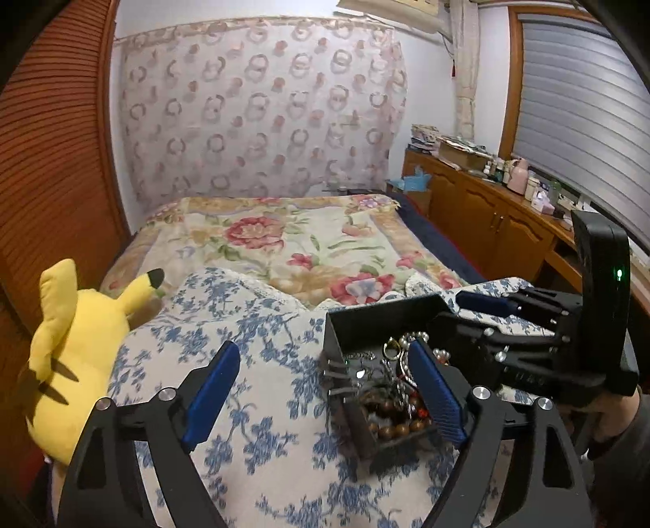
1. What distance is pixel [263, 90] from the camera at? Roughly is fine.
144 cm
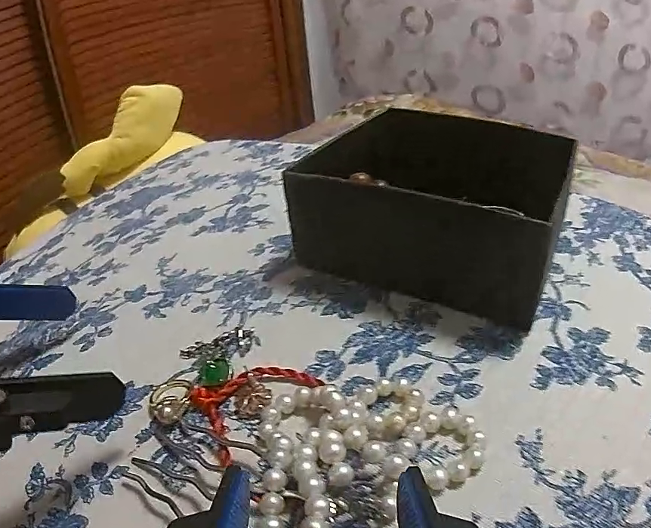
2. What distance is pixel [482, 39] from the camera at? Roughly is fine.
184 cm
